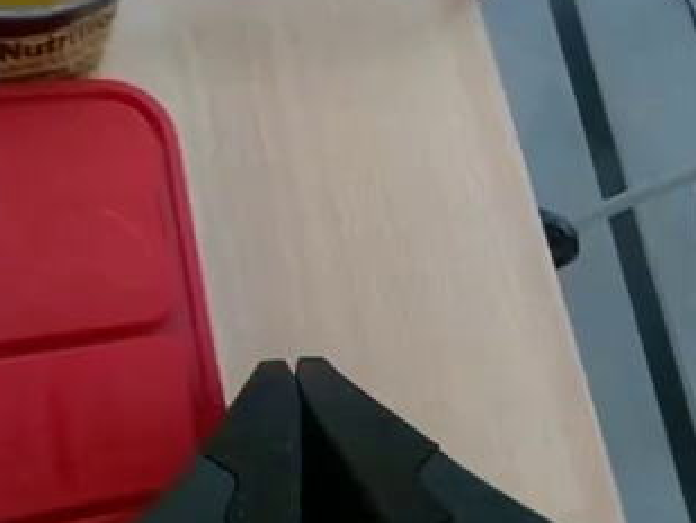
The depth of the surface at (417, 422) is 206 mm.
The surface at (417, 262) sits 219 mm from the camera.
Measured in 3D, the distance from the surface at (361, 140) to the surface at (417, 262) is 39 mm.
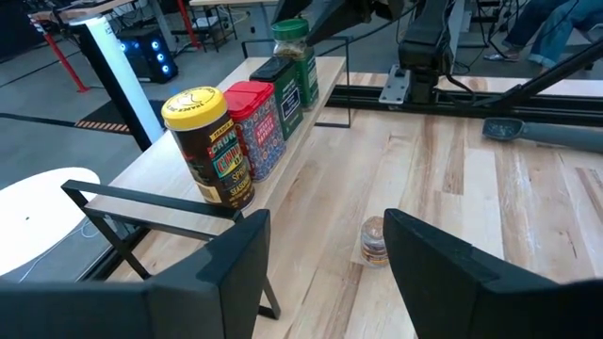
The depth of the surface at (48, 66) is 4346 mm.
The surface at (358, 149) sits 578 mm from the camera.
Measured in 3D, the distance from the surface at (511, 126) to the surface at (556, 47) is 2175 mm.
